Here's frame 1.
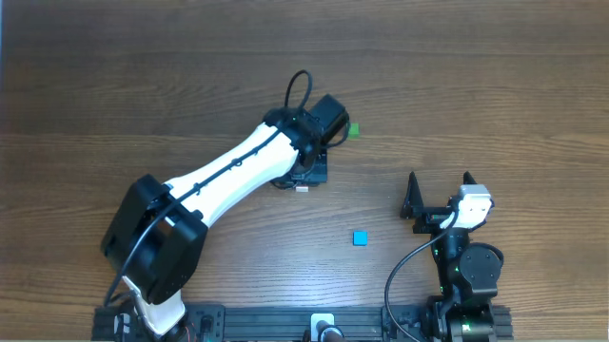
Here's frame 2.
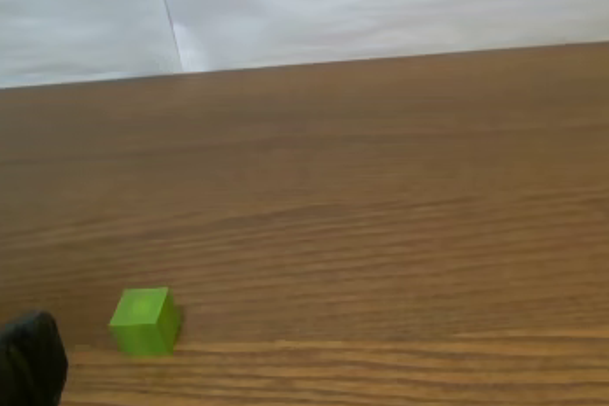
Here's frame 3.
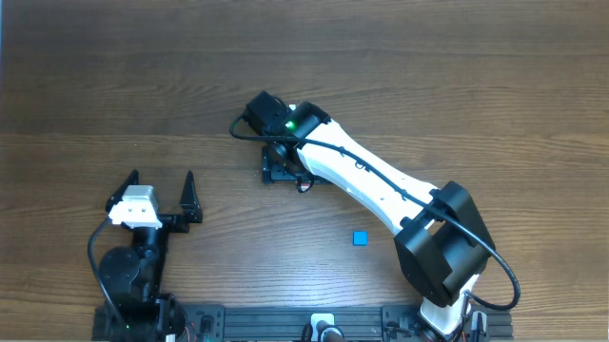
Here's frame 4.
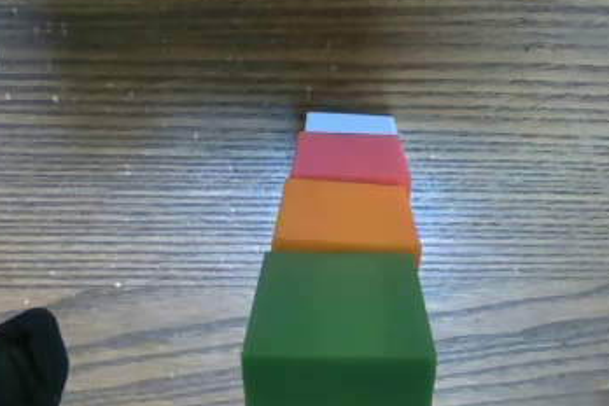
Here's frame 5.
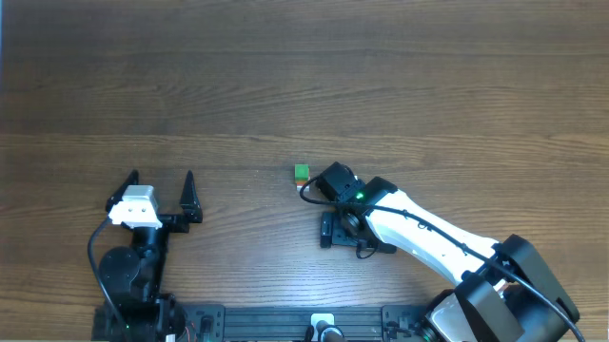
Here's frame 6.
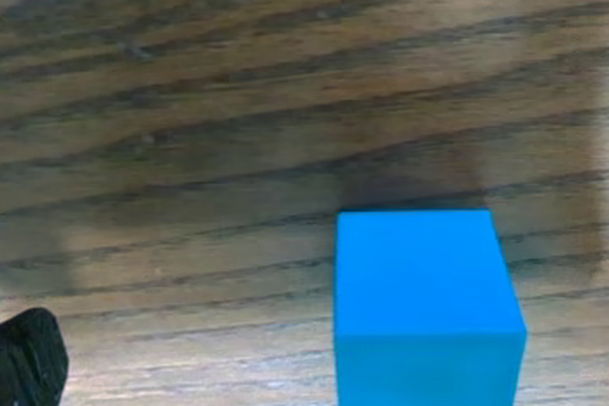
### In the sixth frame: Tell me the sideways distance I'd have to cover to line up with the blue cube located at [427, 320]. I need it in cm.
right: 1.2 centimeters

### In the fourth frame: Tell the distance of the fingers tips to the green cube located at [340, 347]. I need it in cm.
1.9 centimeters

